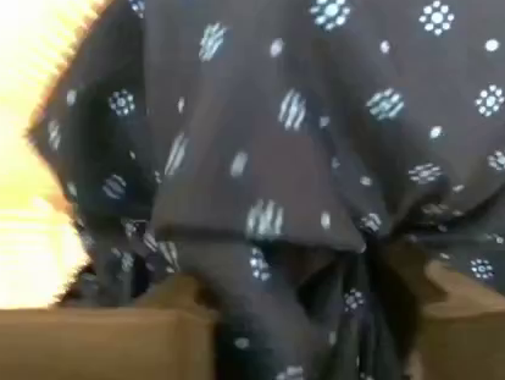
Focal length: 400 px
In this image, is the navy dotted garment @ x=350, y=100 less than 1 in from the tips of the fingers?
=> no
